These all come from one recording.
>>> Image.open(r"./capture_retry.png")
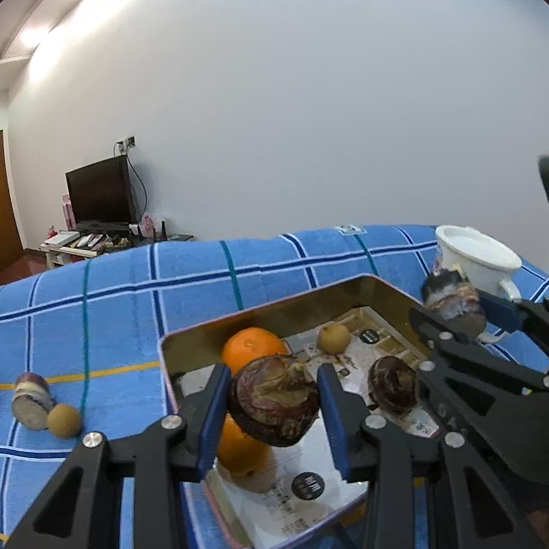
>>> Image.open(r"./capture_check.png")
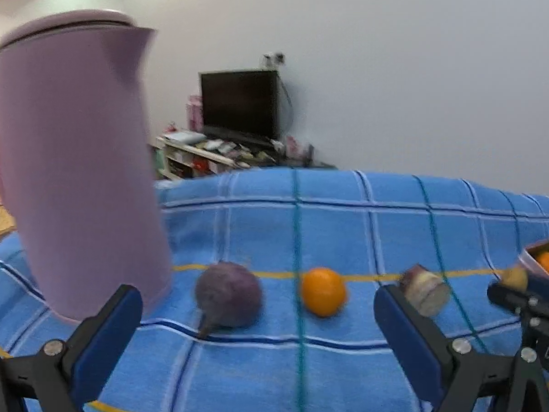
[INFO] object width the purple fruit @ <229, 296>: 48 mm
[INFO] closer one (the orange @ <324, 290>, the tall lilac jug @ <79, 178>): The tall lilac jug
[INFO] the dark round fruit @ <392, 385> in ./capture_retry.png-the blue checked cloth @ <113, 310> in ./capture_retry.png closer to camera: The dark round fruit
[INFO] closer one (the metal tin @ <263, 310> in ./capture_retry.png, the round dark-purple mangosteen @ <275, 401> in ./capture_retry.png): The round dark-purple mangosteen
